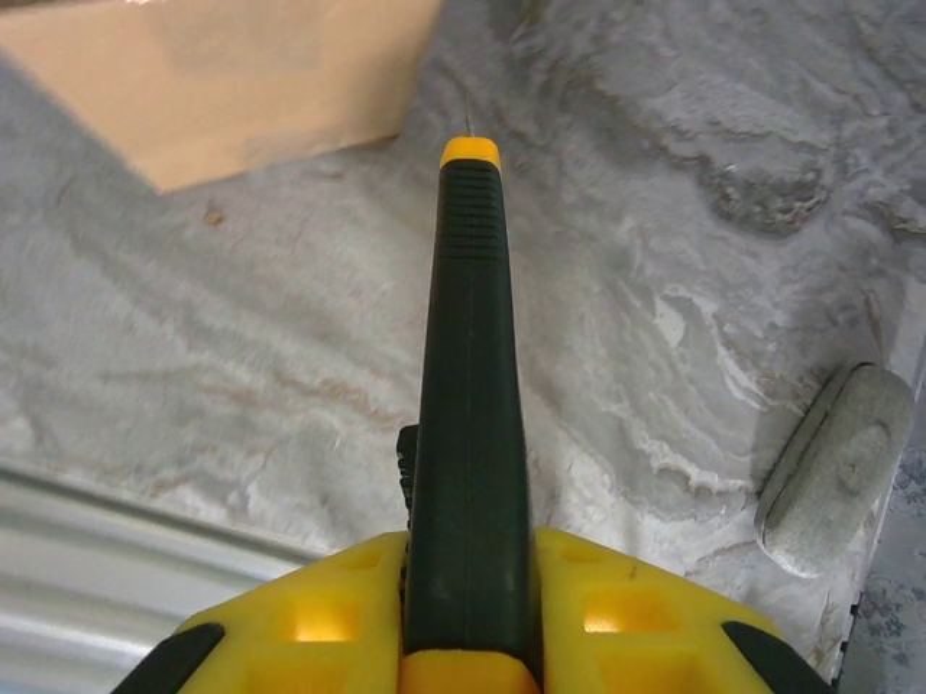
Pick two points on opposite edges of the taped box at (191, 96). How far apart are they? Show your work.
Real span ~ 14.8 cm
Edges: (52, 96), (411, 96)
Span in pixels = 411 - 52 = 359 px
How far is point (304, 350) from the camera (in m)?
0.312
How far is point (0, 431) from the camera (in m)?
0.272
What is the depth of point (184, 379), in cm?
29.5
